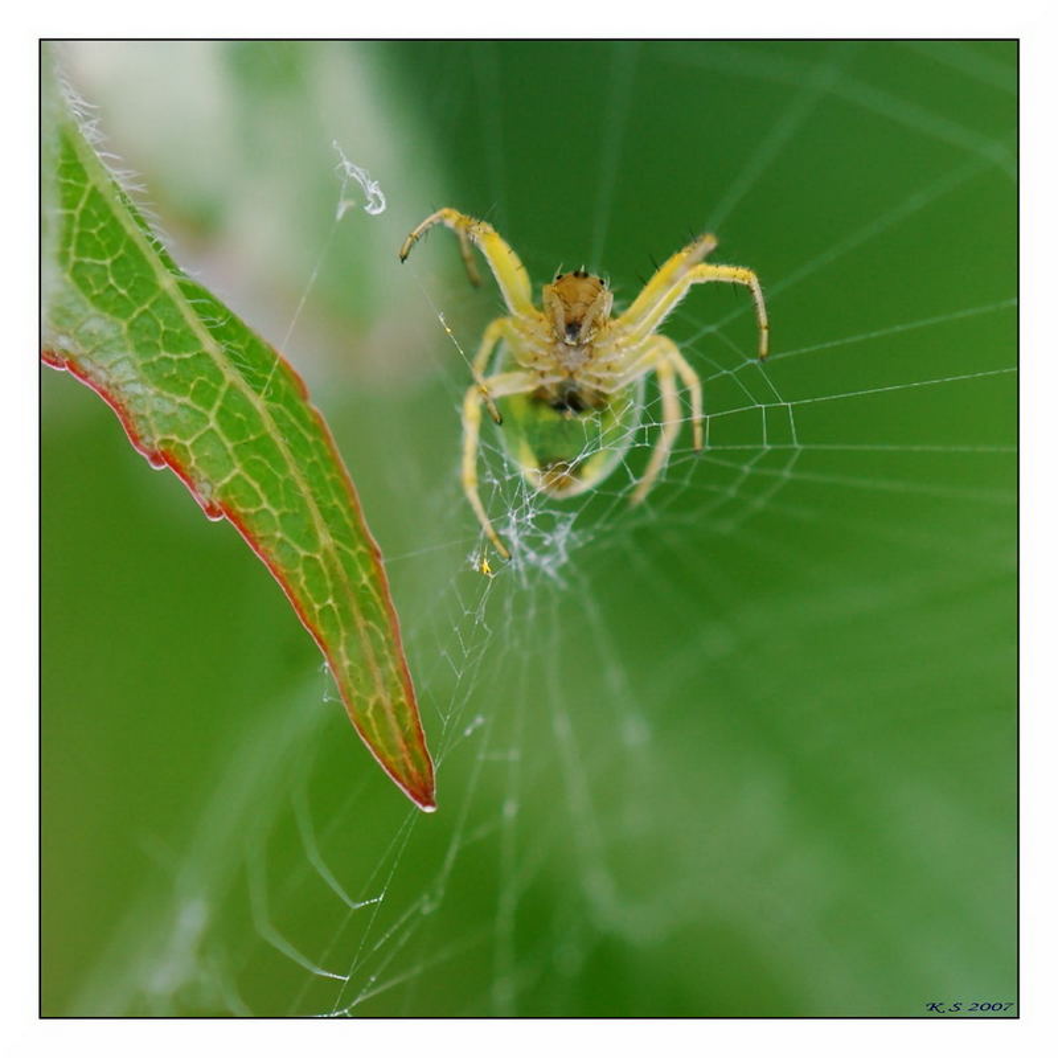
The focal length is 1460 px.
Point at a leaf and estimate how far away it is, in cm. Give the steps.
Pixel: (228, 434)
Opposite edges: (48, 111), (434, 804)
Apparent size = sqrt((434 - 48)**2 + (804 - 111)**2) = 793 px
True size ~ 2.0 cm
Distance from the camera = focal length * true size / apparent size = 1460 * 2.0 / 793 = 3.7 cm
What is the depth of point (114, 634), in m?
0.049
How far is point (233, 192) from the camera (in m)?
0.048
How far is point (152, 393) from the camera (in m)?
0.037
